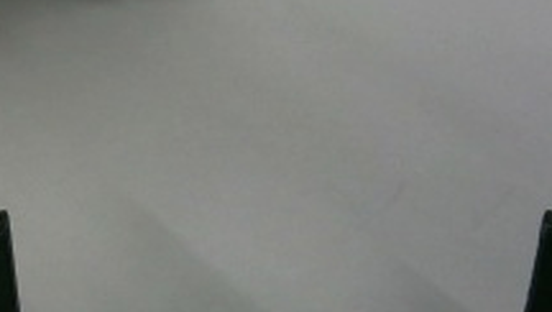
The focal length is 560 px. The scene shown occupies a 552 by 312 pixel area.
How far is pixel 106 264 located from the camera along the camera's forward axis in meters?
0.122

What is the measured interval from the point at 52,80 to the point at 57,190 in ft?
0.115

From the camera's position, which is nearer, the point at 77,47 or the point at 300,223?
the point at 300,223

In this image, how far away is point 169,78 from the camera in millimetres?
151

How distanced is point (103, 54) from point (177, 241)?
0.202ft

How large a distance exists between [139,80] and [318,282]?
0.238ft

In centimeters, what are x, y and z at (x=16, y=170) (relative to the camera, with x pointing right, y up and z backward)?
(-6.5, -0.3, -13.4)

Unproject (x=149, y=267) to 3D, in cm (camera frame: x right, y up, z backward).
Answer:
(-2.9, -2.5, -12.2)

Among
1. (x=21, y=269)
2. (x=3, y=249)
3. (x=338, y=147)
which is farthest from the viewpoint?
(x=338, y=147)

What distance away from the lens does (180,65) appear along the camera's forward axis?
6.04 inches

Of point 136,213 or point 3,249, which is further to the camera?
point 136,213

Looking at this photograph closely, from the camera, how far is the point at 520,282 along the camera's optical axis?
125 mm

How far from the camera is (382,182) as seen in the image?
137 mm

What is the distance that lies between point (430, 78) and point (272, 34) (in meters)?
0.045

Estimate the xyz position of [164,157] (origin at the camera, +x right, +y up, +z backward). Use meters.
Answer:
(-0.028, 0.000, -0.138)

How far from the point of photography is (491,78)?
15.5 centimetres

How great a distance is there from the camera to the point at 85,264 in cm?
12.2

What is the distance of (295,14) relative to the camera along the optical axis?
165mm

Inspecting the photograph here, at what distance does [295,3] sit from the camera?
167 millimetres

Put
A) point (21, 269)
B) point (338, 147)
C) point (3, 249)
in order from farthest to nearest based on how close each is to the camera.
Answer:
point (338, 147), point (21, 269), point (3, 249)

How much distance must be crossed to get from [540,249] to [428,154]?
0.056 metres

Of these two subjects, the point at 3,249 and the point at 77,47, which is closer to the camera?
the point at 3,249

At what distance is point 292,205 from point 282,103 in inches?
1.18
